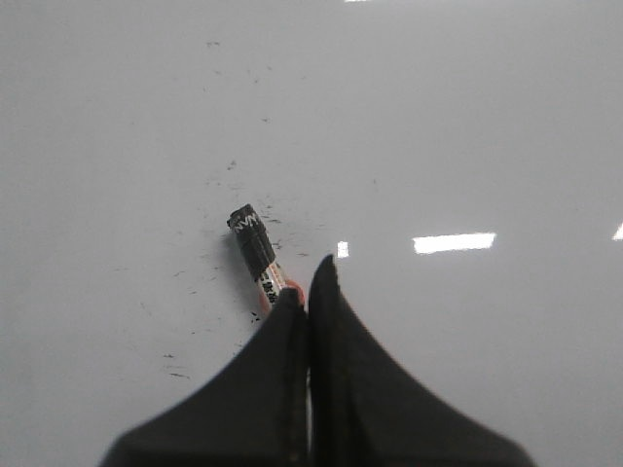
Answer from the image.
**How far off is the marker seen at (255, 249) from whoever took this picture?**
30.3 cm.

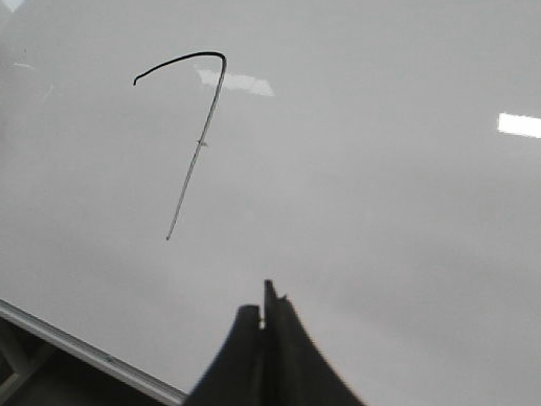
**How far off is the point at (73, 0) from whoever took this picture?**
47.7 cm.

